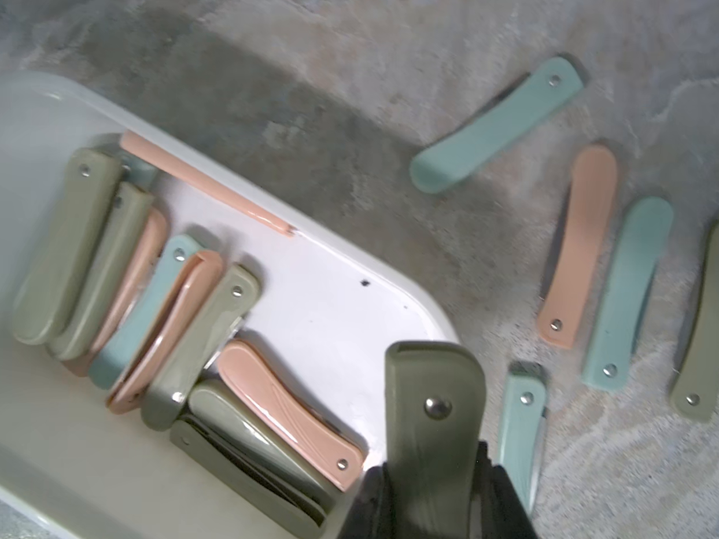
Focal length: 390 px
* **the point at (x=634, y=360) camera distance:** 19.2 cm.
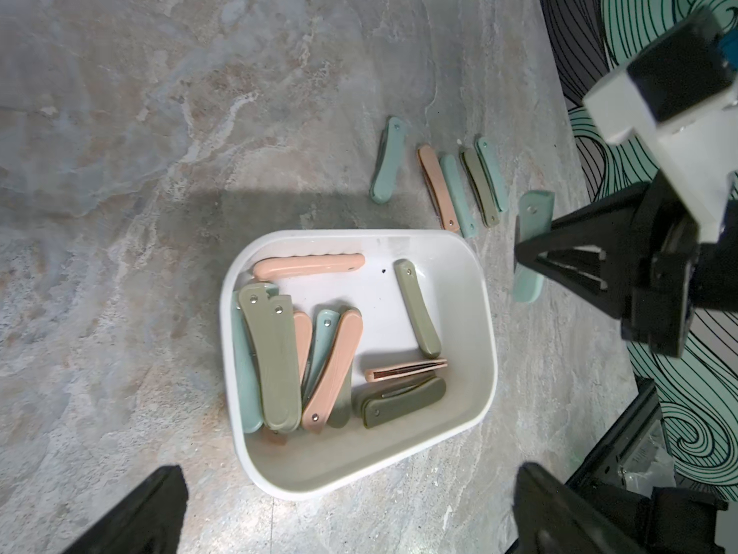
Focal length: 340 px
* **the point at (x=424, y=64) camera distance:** 43.0 cm.
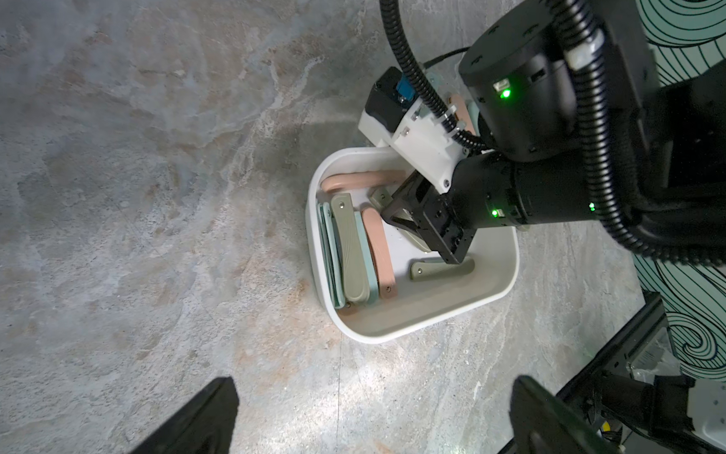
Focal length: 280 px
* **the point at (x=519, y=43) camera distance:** 13.8 cm.
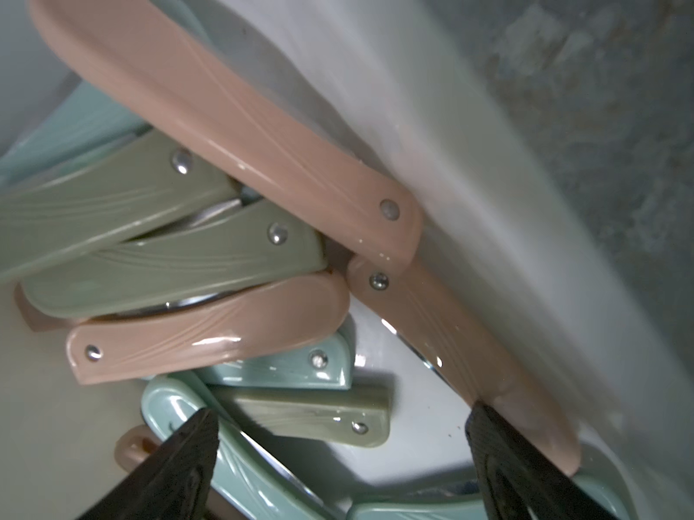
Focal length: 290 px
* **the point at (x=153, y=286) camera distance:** 8.6 cm.
